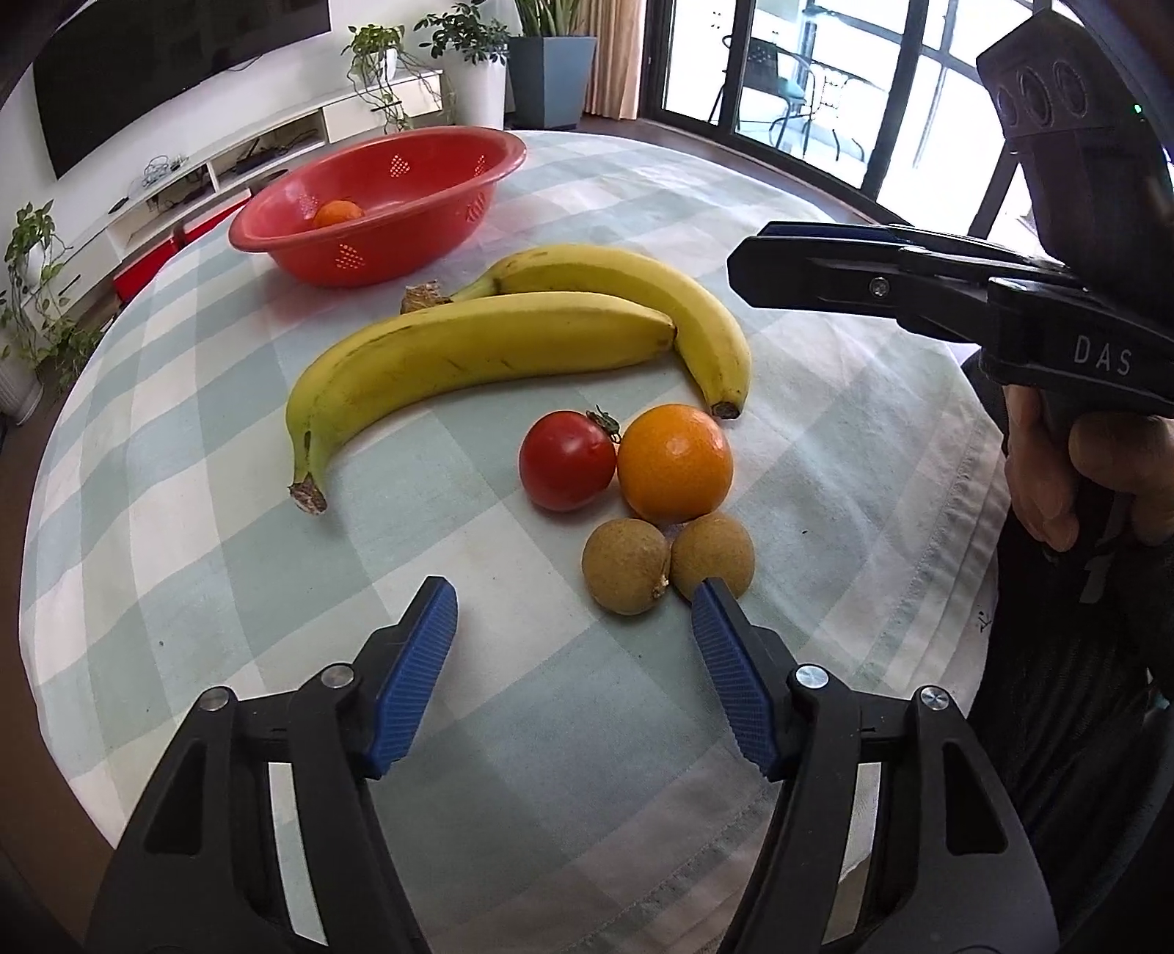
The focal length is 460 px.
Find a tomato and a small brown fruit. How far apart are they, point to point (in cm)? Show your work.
Tomato: at (569, 452), depth ≈ 14.1 cm
Small brown fruit: at (625, 555), depth ≈ 12.4 cm
Offset in the image plane ≈ 3.3 cm
Depth offset = 14.1 - 12.4 = 1.7 cm
Distance = √(offset in the image plane² + depth offset²) = √(3.3² + 1.7²) = 3.7 cm
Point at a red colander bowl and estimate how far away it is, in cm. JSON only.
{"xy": [422, 187], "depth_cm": 29.2}
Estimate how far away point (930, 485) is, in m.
0.161
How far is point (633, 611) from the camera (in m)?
0.128
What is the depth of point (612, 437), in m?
0.151
